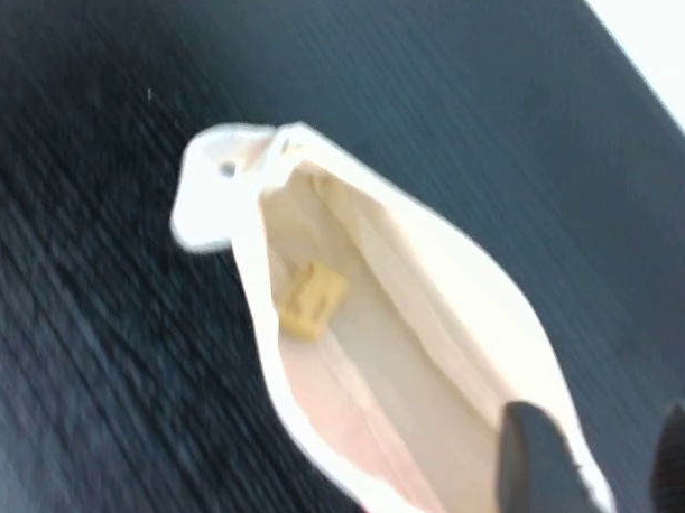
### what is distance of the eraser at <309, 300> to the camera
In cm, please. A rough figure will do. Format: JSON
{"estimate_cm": 27}

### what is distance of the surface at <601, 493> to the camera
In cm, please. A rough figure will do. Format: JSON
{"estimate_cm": 28}

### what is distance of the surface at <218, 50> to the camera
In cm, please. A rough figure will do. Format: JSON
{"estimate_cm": 30}

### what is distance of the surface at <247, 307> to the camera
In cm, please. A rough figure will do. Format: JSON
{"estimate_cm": 28}

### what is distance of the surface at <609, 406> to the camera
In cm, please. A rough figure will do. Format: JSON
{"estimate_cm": 29}

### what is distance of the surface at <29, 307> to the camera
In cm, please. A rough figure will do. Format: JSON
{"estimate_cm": 27}

